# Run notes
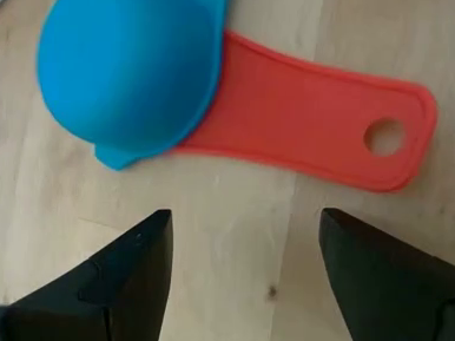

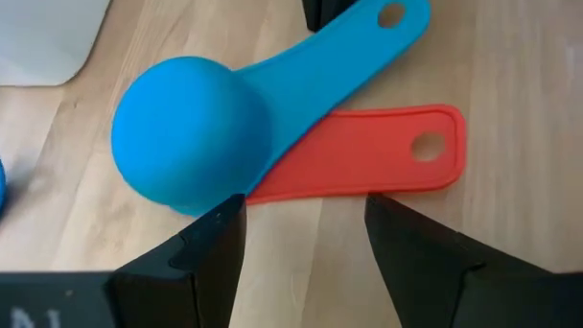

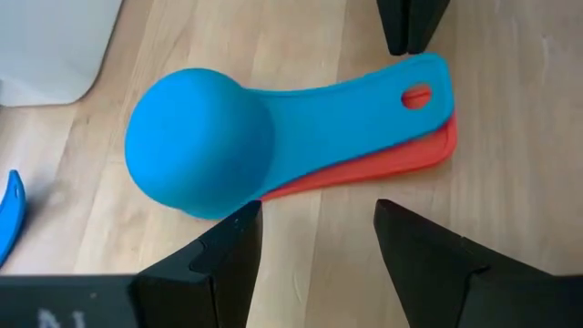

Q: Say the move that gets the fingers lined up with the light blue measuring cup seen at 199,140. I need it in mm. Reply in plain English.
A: For a straight-on approach to the light blue measuring cup seen at 199,140, shift the end effector 47 millimetres left and 26 millimetres up.
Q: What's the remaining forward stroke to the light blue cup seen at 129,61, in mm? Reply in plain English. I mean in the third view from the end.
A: The approach-axis offset between the TCP and the light blue cup seen at 129,61 is 24 millimetres.
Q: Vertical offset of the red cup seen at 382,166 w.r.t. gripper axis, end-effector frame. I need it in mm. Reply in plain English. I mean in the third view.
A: On the wrist cam picture, the red cup seen at 382,166 is away from where the fingers aim, vertically, by 16 millimetres up.
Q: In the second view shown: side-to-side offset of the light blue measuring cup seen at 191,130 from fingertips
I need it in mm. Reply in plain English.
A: Centering the tool tip on the light blue measuring cup seen at 191,130 calls for a sideways translation of 41 millimetres left.
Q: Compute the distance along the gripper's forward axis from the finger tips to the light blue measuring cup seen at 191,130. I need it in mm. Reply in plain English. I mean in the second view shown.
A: The along-axis distance from the fingertips to the light blue measuring cup seen at 191,130 works out to 10 millimetres.
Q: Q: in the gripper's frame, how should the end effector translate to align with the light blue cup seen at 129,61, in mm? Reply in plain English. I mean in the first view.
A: The alignment correction needed for the light blue cup seen at 129,61 in the gripper's frame is 36 millimetres left and 45 millimetres up.
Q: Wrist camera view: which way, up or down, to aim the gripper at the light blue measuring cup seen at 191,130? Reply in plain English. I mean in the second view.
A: In the gripper's camera frame, the direction toward the light blue measuring cup seen at 191,130 is up.
